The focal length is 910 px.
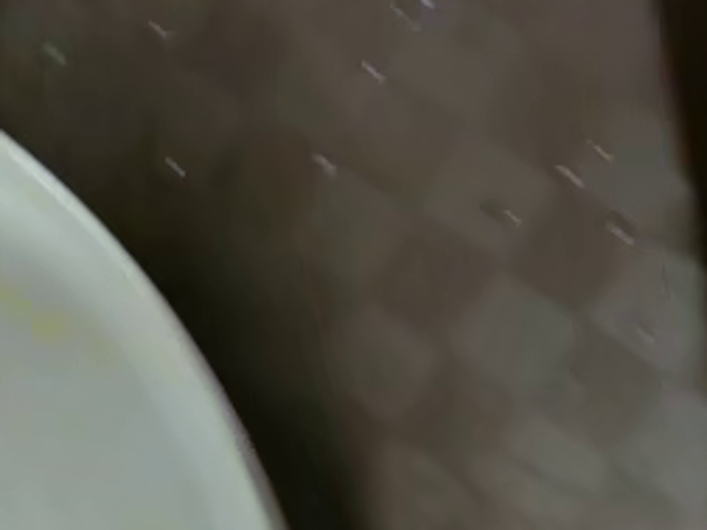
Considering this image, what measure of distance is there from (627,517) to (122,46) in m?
0.092

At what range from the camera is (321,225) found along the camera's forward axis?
123 millimetres

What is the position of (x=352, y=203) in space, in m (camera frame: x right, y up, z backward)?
(0.000, 0.008, -0.122)

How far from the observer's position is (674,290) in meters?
0.116

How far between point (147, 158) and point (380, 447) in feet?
0.167

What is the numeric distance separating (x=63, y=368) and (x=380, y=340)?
4.1cm

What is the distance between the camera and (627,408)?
0.383ft

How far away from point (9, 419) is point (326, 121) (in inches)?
2.25

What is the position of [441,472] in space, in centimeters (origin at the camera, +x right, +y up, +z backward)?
(1.2, -2.8, -12.0)

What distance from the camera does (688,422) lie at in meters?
0.115

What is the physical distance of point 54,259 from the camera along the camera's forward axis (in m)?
0.112

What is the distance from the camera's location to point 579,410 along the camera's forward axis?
0.118 meters

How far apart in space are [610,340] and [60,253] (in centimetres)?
7.0

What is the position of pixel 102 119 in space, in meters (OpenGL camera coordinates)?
(-0.035, 0.020, -0.127)

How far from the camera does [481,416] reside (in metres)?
0.120

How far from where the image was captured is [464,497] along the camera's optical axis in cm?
12.0

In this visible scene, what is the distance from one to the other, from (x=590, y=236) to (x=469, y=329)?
0.75 inches

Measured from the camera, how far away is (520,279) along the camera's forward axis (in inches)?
4.69
